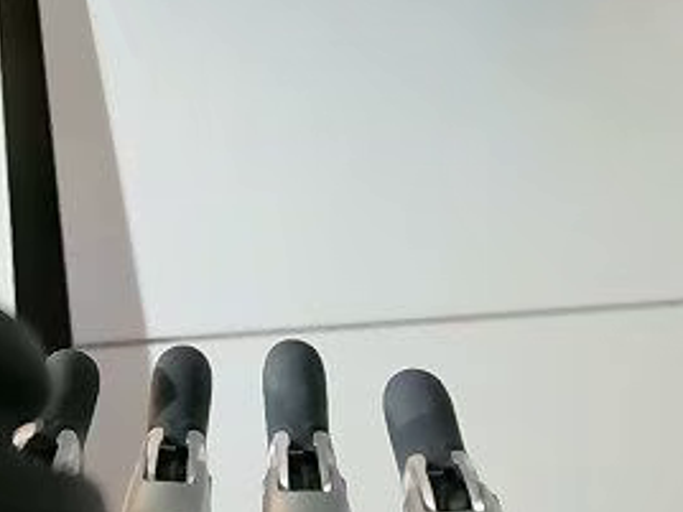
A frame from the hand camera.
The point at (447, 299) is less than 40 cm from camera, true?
Nope
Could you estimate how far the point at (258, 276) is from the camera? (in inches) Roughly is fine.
Depth: 18 in.
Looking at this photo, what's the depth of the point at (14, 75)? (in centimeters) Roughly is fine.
48 cm.
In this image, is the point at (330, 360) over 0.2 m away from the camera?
Yep
